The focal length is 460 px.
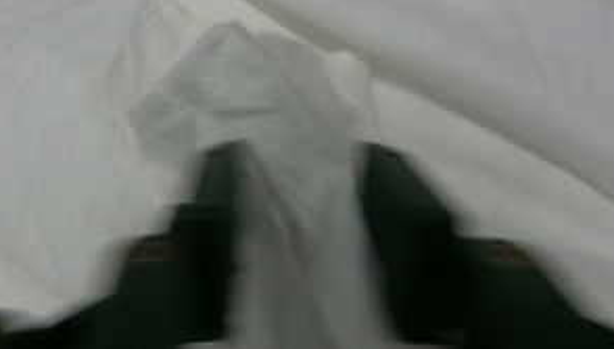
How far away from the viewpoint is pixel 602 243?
0.480 ft

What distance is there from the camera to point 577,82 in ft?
0.56

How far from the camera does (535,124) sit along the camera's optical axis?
16.3cm

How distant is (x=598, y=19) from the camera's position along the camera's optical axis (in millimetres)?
185

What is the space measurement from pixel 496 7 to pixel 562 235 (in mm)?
94

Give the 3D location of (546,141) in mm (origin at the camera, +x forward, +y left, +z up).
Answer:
(162, -79, 11)

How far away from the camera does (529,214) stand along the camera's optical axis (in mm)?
139

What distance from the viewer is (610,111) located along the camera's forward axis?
6.53 inches

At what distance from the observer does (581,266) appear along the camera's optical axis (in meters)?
0.13

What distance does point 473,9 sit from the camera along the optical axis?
7.26 inches

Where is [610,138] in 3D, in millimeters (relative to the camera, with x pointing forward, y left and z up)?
(161, -99, 12)

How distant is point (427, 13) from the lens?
18.0 centimetres

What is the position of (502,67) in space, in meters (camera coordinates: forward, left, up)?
(0.172, -0.070, 0.039)
